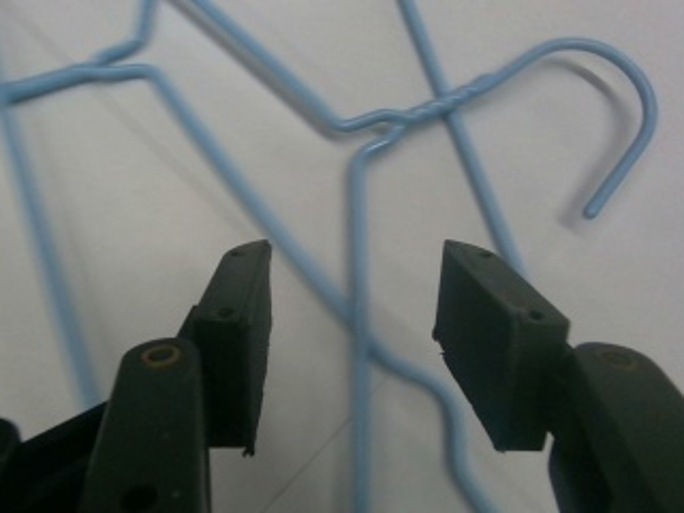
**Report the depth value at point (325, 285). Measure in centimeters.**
14.7

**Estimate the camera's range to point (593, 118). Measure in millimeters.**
167

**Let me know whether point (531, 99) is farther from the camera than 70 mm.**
yes

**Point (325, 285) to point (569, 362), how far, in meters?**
0.085

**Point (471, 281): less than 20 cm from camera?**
yes

